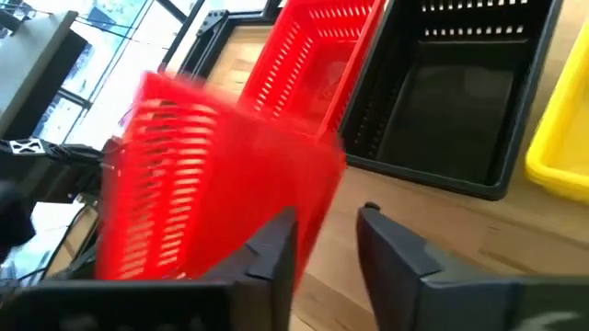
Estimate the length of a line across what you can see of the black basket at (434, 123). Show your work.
Actual size ≈ 13.1 cm
Opposite edges: (369, 57), (530, 104)
Size in pixels = √((530 - 369)² + (104 - 57)²) = 168 px
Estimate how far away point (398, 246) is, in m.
0.074
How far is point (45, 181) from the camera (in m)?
0.398
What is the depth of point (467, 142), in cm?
27.8
